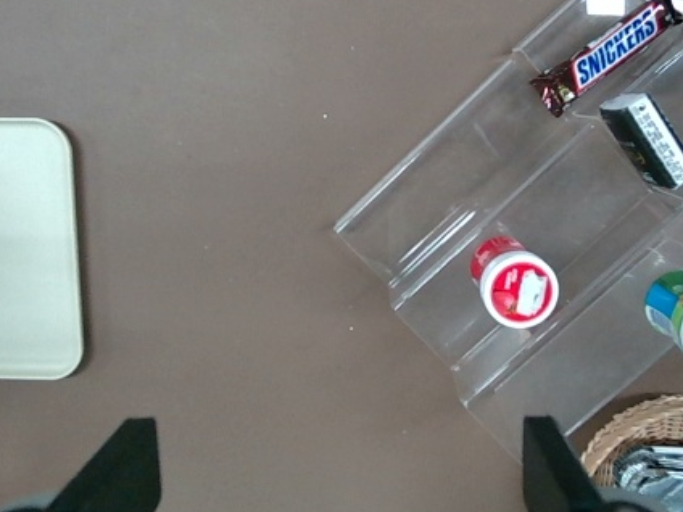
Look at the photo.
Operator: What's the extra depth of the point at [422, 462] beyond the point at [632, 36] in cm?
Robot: 18.0
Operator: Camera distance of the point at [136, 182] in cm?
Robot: 61.7
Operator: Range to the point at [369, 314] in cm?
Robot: 62.6
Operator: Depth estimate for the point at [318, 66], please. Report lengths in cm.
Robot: 57.8
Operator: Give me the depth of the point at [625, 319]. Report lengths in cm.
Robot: 54.3
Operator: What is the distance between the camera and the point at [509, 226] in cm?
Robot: 58.7
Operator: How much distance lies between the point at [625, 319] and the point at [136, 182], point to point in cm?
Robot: 46.2
